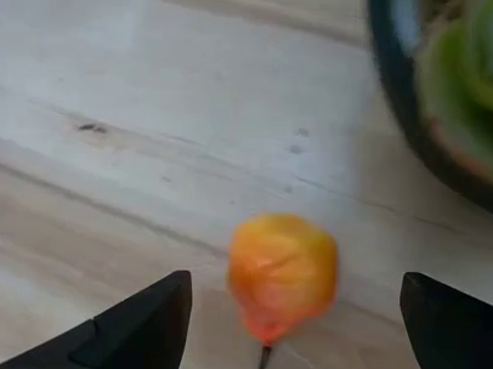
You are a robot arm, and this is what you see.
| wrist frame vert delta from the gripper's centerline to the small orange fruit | Up by 0.4 in. |
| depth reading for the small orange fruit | 3.8 in. |
